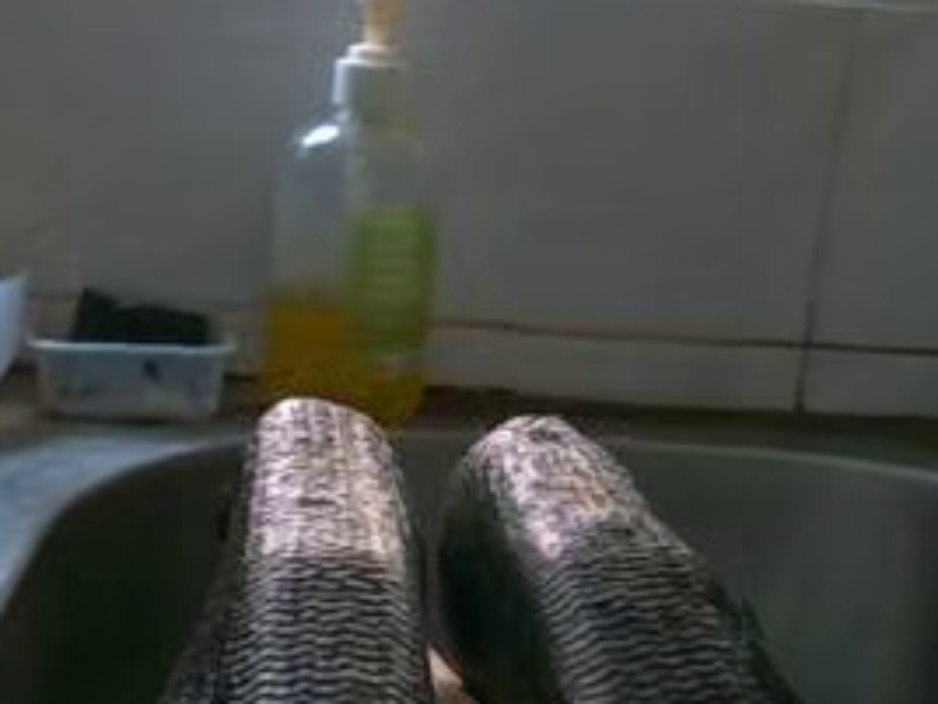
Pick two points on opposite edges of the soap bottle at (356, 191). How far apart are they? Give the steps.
True size ≈ 6.1 cm
Edge pixels: (279, 185), (426, 197)
Size in the image = √((426 - 279)² + (197 - 185)²) = 147 px
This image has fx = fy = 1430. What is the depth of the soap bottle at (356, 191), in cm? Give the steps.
Depth = focal length × true size / size in the image = 1430 × 6.1 / 147 = 59.3 cm
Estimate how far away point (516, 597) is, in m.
0.078
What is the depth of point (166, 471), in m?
0.536
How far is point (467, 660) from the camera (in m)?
0.084
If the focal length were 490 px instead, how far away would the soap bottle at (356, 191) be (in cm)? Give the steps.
Depth = focal length × true size / size in the image = 490 × 6.1 / 147 = 20.3 cm
